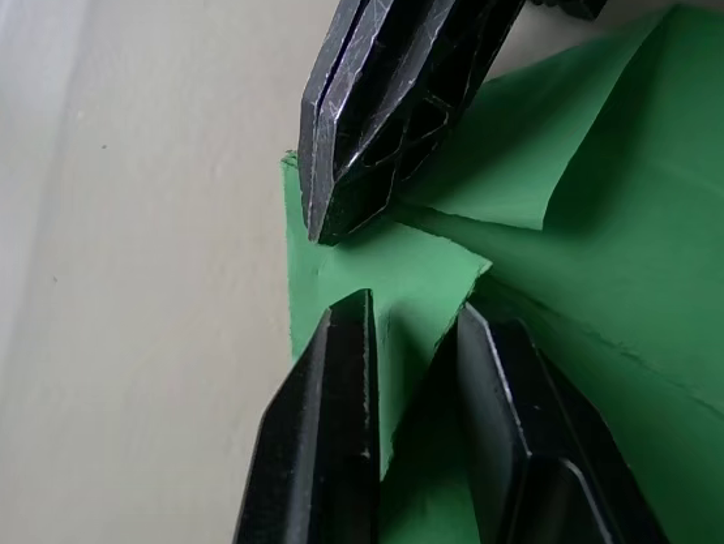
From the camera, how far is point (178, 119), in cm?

16.1 cm

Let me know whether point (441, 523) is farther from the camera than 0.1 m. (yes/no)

no

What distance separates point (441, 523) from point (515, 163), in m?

0.072 m

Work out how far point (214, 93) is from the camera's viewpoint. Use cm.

16.0 cm

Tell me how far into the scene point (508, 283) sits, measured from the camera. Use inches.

4.1 in

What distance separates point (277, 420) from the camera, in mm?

64 mm

